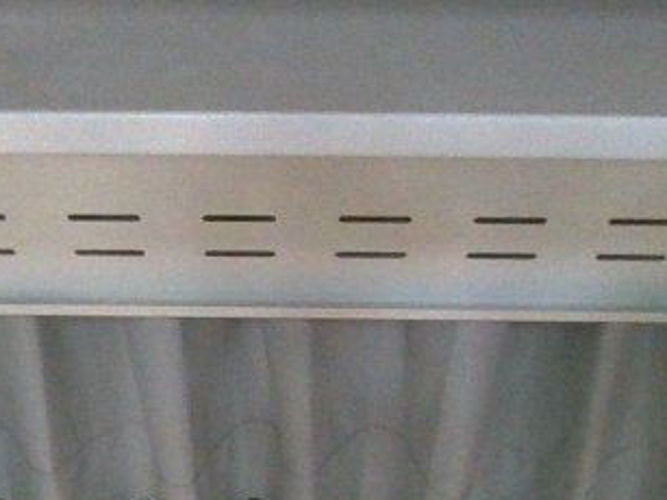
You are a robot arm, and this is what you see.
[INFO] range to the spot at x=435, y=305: 23.1 inches.
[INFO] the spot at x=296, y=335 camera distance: 24.8 inches.
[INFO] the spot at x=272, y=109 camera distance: 14.2 inches.
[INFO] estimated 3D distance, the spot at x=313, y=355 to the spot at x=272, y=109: 13.4 inches.
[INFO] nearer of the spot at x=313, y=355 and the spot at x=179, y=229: The spot at x=179, y=229.
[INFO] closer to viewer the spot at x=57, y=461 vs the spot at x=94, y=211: The spot at x=94, y=211.
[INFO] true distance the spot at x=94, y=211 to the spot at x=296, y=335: 7.3 inches.
